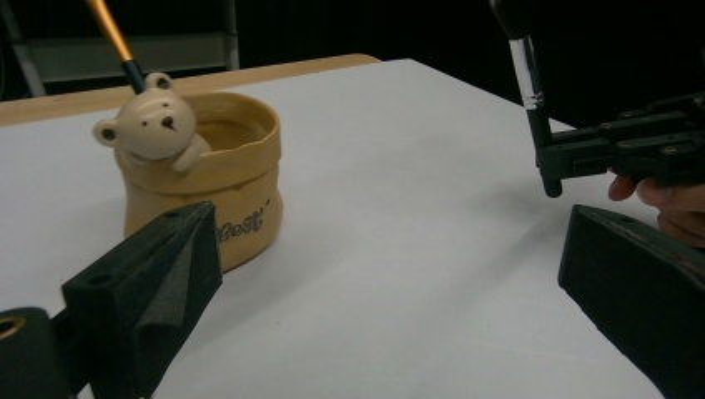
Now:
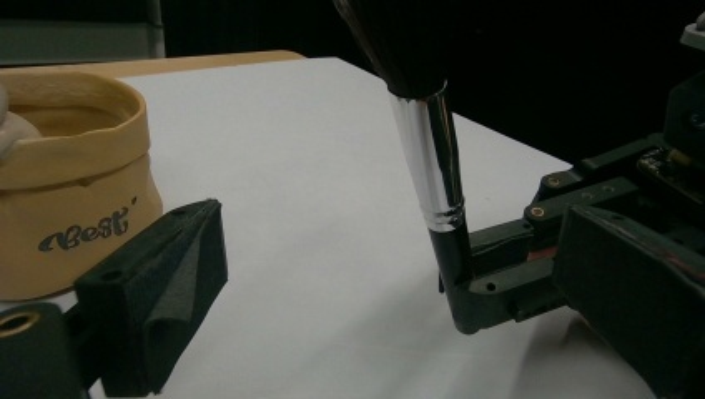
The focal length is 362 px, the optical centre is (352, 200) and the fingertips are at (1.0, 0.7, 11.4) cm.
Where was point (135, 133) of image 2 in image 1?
[273, 145]
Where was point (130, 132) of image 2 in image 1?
[269, 144]
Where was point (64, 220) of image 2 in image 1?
[222, 218]
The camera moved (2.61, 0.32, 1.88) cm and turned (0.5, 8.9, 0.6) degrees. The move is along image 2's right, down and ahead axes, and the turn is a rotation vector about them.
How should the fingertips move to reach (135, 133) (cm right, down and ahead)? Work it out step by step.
In image 1: (273, 145)
Lens distortion: small
Corrected for the turn = (273, 145) rotated by (-0.5, -8.9, -0.6) degrees = (211, 147)
Parallax in x = 211 - 135 = 76 px
Pixels from centre = 211 - 352 = -141 px
Depth = (focal length · move right - pixels from centre · move ahead) / parallax = (362 · 2.61 - (-141) · 1.88) / 76 = (944.82 - (-265.08)) / 76 = 1209.9 / 76 = 15.9 cm
Right of the camera = (x - centre x) · depth / focal length = (135 - 352) · 15.9 / 362 = -9.5 cm
Down from the camera = (y - centre y) · depth / focal length = (133 - 200) · 15.9 / 362 = -2.9 cm
From the fingertips = (right, down, depth) - fingertips = (-9.5, -2.9, 15.9) - (1.0, 0.7, 11.4) = (-10.5, -3.6, 4.5) cm
Between the fingers? no
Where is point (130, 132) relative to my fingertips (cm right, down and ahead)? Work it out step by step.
In image 1: (269, 144)
Lens distortion: small
Corrected for the turn = (269, 144) rotated by (-0.5, -8.9, -0.6) degrees = (207, 146)
Parallax in x = 207 - 130 = 77 px
Pixels from centre = 207 - 352 = -145 px
Depth = (focal length · move right - pixels from centre · move ahead) / parallax = (362 · 2.61 - (-145) · 1.88) / 77 = (944.82 - (-272.6)) / 77 = 1217.42 / 77 = 15.8 cm
Right of the camera = (x - centre x) · depth / focal length = (130 - 352) · 15.8 / 362 = -9.7 cm
Down from the camera = (y - centre y) · depth / focal length = (132 - 200) · 15.8 / 362 = -3.0 cm
From the fingertips = (right, down, depth) - fingertips = (-9.7, -3.0, 15.8) - (1.0, 0.7, 11.4) = (-10.7, -3.7, 4.4) cm
Between the fingers? no
